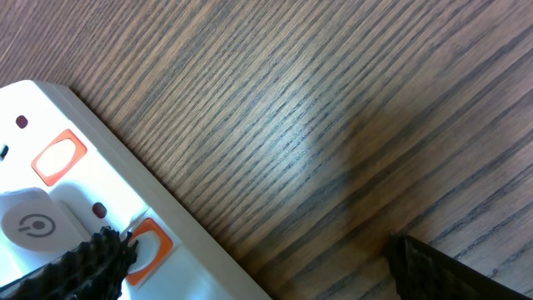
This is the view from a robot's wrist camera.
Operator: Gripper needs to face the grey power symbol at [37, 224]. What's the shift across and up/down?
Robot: 72 mm to the left / 14 mm up.
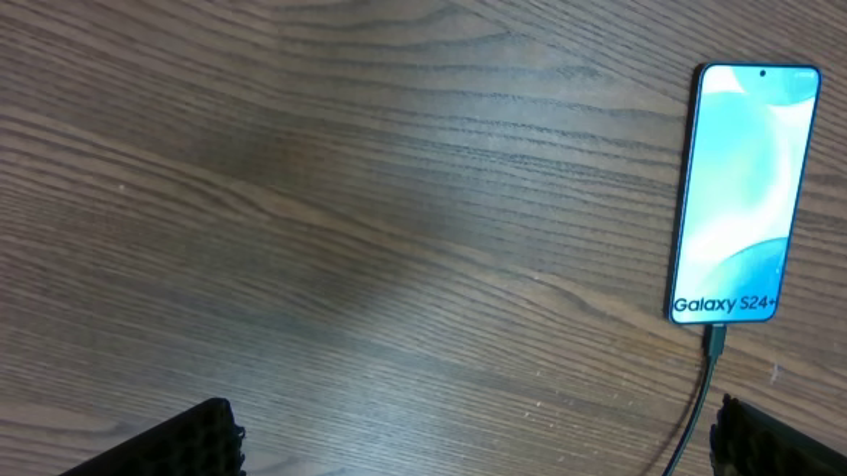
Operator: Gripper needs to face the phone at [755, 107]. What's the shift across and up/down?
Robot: 169 mm to the right / 33 mm up.
